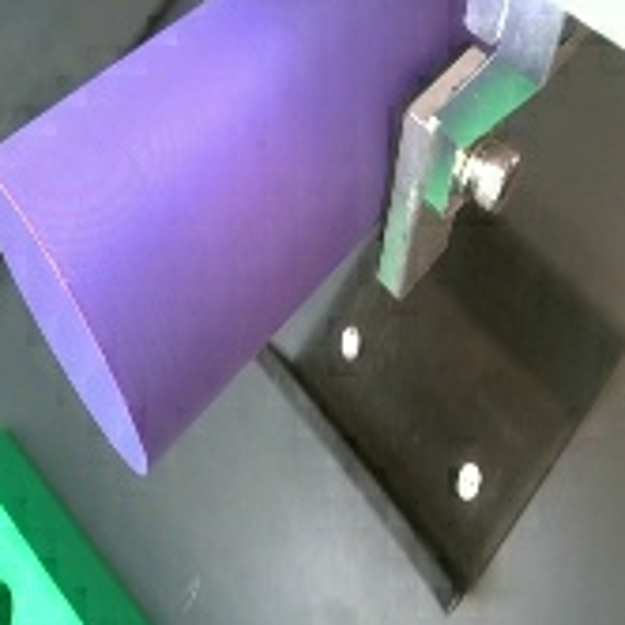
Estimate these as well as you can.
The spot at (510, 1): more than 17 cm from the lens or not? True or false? False
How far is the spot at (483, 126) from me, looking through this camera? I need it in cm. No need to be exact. Roughly 11 cm.
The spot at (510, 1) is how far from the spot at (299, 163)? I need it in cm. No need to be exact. Somewhere around 4 cm.
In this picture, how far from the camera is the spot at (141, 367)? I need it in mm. The depth is 96 mm.
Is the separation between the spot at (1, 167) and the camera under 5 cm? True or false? False
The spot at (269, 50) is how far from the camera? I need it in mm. Estimated at 115 mm.
